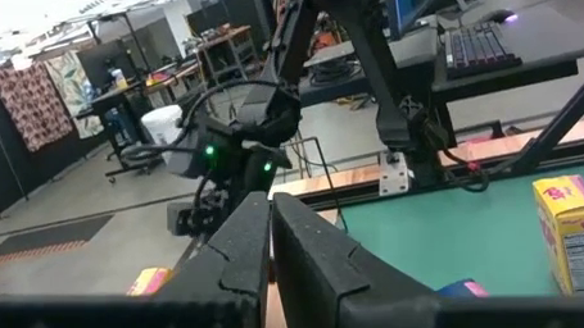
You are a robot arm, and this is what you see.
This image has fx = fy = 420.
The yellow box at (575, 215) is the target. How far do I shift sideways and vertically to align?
Right: 12.1 inches, down: 5.7 inches

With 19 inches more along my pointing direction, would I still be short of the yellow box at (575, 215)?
Nope

